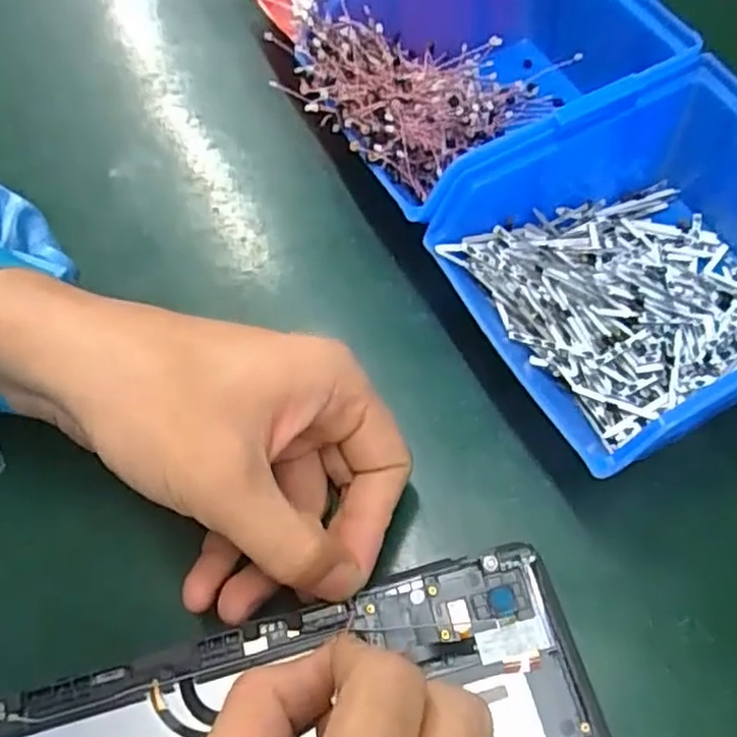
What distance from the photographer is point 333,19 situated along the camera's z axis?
32.1cm

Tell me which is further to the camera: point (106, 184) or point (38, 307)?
point (106, 184)

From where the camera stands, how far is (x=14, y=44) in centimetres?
41.9

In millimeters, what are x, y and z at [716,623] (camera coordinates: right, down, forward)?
(125, 92, 232)

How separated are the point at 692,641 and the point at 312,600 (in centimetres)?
13.6

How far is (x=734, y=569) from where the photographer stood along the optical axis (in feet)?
0.78

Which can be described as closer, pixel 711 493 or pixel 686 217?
pixel 711 493

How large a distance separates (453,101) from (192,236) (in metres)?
0.14

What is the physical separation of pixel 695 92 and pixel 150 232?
0.25m

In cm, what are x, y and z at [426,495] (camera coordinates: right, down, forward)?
(2.3, 5.1, 26.8)

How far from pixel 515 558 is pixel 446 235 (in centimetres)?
12.8

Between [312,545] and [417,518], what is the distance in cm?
7.4

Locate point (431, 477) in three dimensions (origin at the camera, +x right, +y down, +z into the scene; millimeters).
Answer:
(25, 44, 270)

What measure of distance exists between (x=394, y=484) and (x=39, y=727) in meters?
0.14

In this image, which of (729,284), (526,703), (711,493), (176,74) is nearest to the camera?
(526,703)

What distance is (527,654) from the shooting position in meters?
0.21

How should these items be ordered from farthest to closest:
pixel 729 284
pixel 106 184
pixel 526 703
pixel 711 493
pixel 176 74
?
pixel 176 74 > pixel 106 184 > pixel 729 284 > pixel 711 493 > pixel 526 703

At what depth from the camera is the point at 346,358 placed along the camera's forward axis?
22.9 centimetres

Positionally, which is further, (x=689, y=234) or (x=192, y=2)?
(x=192, y=2)

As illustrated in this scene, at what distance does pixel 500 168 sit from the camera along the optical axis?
263mm

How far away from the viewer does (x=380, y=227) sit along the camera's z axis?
328 millimetres

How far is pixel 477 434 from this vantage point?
27.7cm

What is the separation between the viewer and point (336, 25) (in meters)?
0.31
